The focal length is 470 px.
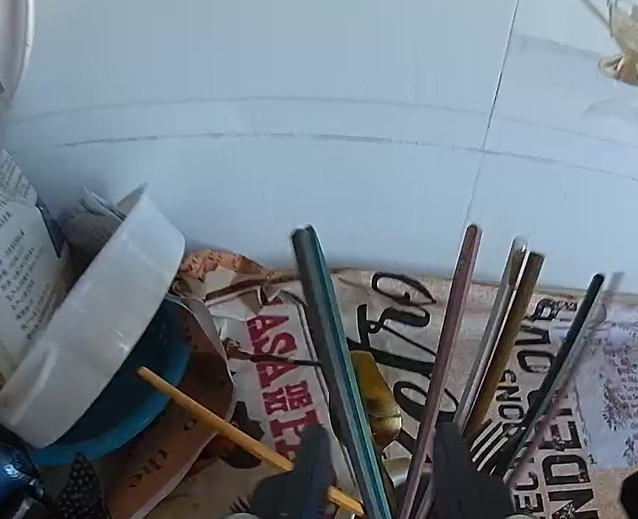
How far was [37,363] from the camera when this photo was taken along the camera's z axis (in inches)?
7.76

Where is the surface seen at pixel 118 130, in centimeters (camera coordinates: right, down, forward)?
(-15.8, -10.4, 33.1)

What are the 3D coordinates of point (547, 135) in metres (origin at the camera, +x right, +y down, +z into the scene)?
(0.167, -0.098, 0.310)

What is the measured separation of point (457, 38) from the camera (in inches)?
10.84

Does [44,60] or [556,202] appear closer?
[44,60]

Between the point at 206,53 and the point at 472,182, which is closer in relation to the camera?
the point at 206,53

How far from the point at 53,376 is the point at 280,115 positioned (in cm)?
22.4

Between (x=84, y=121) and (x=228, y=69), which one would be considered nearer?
(x=228, y=69)

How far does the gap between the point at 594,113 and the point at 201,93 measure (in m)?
0.287

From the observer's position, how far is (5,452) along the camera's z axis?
0.224m

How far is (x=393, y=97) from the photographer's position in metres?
0.308

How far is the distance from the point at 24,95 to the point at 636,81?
1.550 feet

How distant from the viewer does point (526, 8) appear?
253 millimetres

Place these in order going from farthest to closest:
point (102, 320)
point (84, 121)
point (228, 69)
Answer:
point (84, 121) → point (228, 69) → point (102, 320)

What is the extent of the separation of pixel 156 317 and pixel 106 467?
11.6cm

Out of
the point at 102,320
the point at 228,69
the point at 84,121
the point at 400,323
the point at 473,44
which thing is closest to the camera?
the point at 102,320

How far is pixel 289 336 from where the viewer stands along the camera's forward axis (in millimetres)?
403

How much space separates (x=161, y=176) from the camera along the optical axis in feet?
1.168

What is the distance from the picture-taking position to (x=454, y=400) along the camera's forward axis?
35.5cm

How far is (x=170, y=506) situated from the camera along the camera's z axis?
285mm

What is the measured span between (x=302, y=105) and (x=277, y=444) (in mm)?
247

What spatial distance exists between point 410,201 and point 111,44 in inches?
10.24

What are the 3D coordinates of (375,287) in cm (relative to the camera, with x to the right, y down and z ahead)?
(4.5, 2.2, 36.6)
